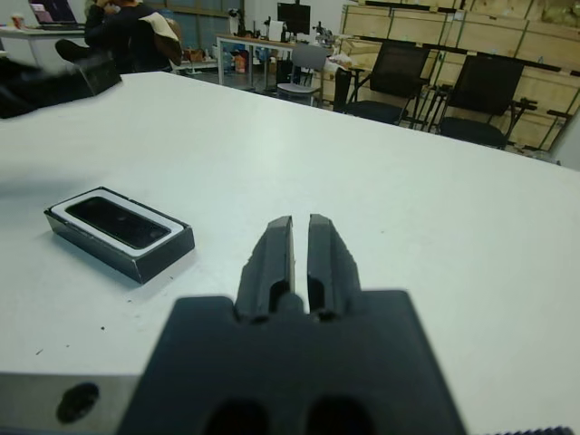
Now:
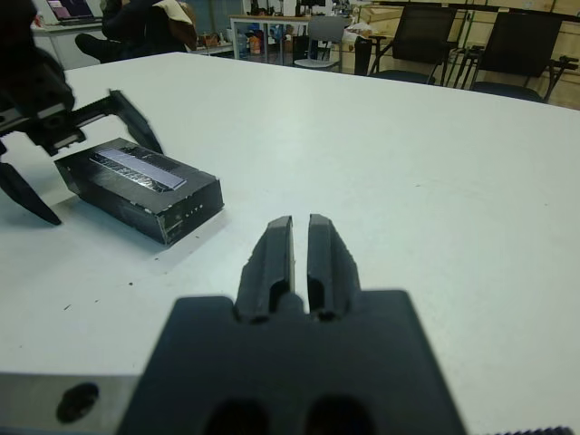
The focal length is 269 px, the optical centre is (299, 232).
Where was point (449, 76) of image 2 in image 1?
[420, 110]
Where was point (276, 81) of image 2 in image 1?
[258, 111]
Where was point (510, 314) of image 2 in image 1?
[450, 358]
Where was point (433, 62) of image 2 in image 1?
[407, 96]
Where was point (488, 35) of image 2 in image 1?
[456, 75]
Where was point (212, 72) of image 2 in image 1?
[195, 97]
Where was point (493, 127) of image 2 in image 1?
[451, 172]
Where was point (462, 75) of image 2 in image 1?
[433, 110]
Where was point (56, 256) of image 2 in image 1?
[28, 293]
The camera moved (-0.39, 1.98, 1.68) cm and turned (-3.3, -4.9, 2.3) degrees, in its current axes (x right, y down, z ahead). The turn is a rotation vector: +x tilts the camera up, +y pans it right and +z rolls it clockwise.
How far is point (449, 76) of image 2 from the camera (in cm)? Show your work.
Match in image 1: (420, 110)
Lens distortion: small
Corrected for the turn = (420, 110) rotated by (3.3, 4.9, -2.3) degrees = (447, 79)
Disparity in y = 79 - 76 = 3 px, too small to triangulate
Depth by eye ≈ 208.1 cm
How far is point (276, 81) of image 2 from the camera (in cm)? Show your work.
Match in image 1: (258, 111)
Lens distortion: small
Corrected for the turn = (258, 111) rotated by (3.3, 4.9, -2.3) degrees = (275, 95)
Disparity in y = 95 - 81 = 14 px
Pixels from centre = 95 - 232 = -137 px
Depth = (focal length · move down - pixels from centre · move ahead) / disparity = (269 · 1.98 - (-137) · 1.68) / 14 = (532.62 - (-230.16)) / 14 = 762.78 / 14 = 54.5 cm
